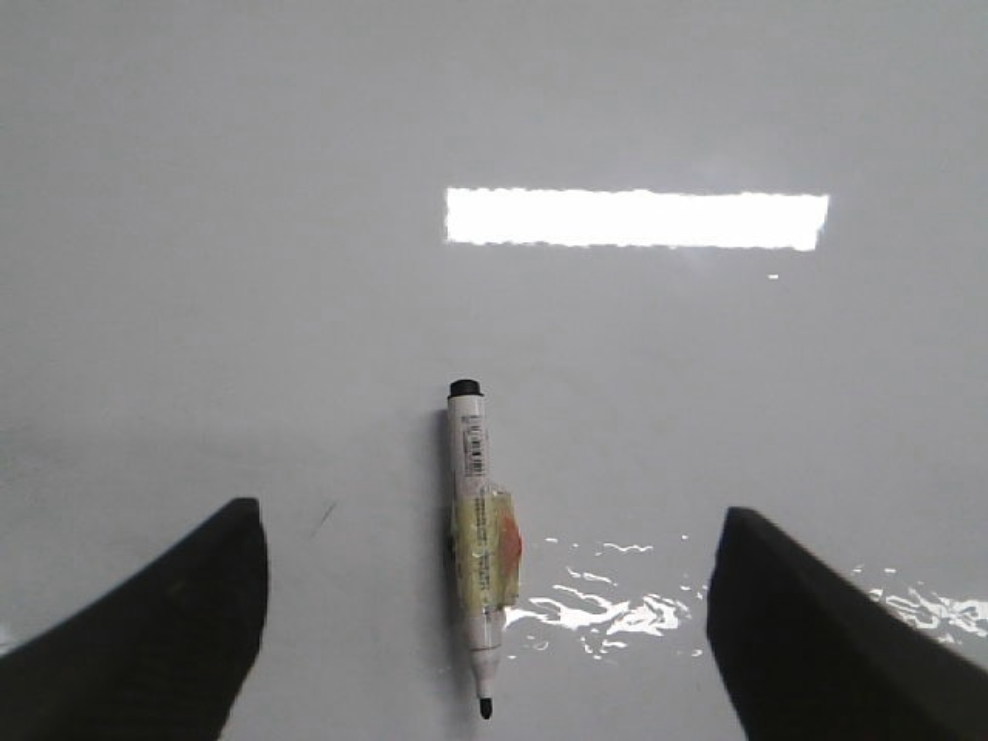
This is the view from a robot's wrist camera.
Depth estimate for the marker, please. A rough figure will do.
306mm

